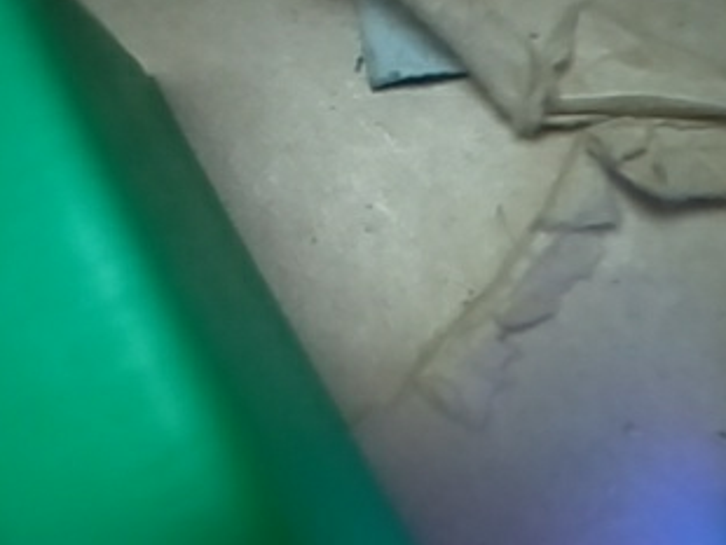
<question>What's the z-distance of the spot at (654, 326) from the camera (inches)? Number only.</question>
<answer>2.5</answer>
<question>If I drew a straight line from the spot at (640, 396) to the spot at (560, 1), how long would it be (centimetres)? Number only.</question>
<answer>3.5</answer>
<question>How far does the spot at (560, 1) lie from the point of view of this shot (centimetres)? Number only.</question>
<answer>6.8</answer>
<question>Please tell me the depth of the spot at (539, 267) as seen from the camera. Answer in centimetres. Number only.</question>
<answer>6.5</answer>
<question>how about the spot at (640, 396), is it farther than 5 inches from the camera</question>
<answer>no</answer>
